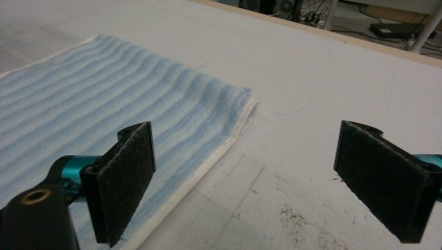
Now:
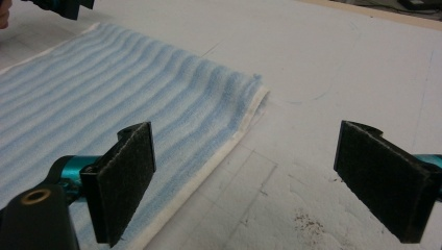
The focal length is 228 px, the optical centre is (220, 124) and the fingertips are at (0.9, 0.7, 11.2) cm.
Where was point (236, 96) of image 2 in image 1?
[229, 105]
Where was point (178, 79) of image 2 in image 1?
[175, 89]
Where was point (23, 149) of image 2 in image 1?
[25, 149]
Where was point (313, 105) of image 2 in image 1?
[296, 116]
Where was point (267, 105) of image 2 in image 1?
[256, 115]
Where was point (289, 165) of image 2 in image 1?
[275, 167]
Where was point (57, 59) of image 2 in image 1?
[57, 67]
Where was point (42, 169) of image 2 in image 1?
[43, 169]
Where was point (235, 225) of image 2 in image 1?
[228, 218]
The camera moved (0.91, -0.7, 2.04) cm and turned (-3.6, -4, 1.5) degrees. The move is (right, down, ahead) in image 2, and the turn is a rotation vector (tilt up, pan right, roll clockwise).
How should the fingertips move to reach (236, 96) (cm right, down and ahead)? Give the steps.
Match in image 1: (229, 105)
Lens distortion: small
Corrected for the turn = (229, 105) rotated by (3.6, 4, -1.5) degrees = (244, 90)
Parallax in x = 244 - 236 = 8 px, too small to triangulate
Estimated depth: about 20.8 cm
Right of the camera = (x - centre x) * depth / focal length = (236 - 220) * 20.8 / 228 = 1.5 cm
Down from the camera = (y - centre y) * depth / focal length = (96 - 124) * 20.8 / 228 = -2.6 cm
From the fingertips = (right, down, depth) - fingertips = (1.5, -2.6, 20.8) - (0.9, 0.7, 11.2) = (0.6, -3.3, 9.6) cm
Between the fingers? no
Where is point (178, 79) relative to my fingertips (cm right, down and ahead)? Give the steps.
Match in image 1: (175, 89)
Lens distortion: small
Corrected for the turn = (175, 89) rotated by (3.6, 4, -1.5) degrees = (190, 76)
Parallax in x = 190 - 178 = 12 px
Pixels from centre = 190 - 220 = -30 px
Depth = (focal length * move right - pixels from centre * move ahead) / parallax = (228 * 0.91 - (-30) * 2.04) / 12 = (207.48 - (-61.2)) / 12 = 268.68 / 12 = 22.4 cm
Right of the camera = (x - centre x) * depth / focal length = (178 - 220) * 22.4 / 228 = -4.1 cm
Down from the camera = (y - centre y) * depth / focal length = (79 - 124) * 22.4 / 228 = -4.4 cm
From the fingertips = (right, down, depth) - fingertips = (-4.1, -4.4, 22.4) - (0.9, 0.7, 11.2) = (-5.0, -5.1, 11.2) cm
Between the fingers? no
